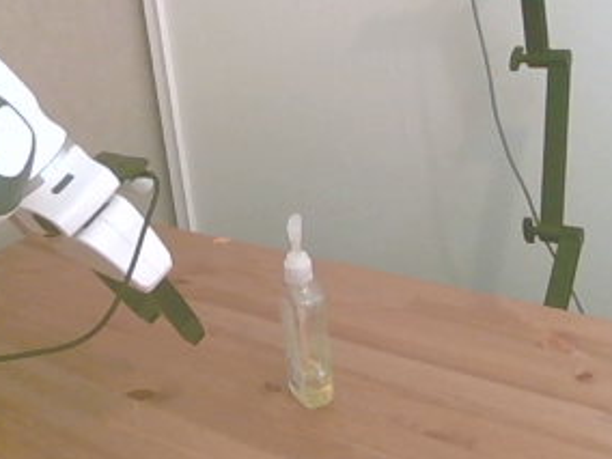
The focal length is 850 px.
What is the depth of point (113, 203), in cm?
69.8
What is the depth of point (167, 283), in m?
0.749
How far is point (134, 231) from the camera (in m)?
0.690
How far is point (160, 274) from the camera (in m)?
0.699
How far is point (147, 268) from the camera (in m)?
0.692
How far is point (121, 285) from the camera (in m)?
0.836
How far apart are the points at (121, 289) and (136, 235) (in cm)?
16.6
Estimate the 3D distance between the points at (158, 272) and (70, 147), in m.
0.131
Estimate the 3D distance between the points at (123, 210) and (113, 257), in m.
0.039
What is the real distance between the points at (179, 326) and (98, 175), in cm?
17.0
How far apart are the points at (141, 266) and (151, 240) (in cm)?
2.3
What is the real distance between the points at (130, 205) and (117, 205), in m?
0.011
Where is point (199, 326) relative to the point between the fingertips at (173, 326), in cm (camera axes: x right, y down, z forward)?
2.6, -1.0, -4.1
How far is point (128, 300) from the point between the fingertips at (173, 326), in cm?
5.4
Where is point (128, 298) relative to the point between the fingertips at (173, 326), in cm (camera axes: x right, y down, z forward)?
-4.6, -2.3, 1.8
